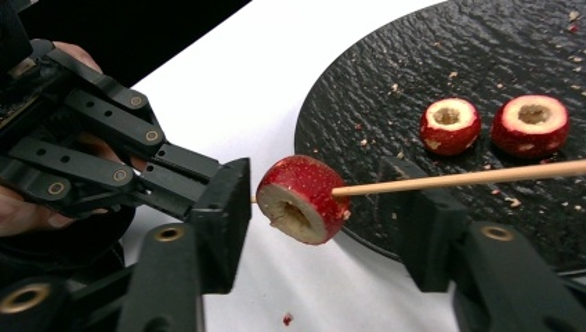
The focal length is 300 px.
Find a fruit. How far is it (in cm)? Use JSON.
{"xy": [300, 206], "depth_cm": 8.9}
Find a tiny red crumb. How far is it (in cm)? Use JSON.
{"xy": [288, 317], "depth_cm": 16.1}
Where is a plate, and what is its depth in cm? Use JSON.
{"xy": [485, 51], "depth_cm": 19.9}
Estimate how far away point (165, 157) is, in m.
0.124
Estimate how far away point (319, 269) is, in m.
0.170
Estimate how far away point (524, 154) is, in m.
0.145
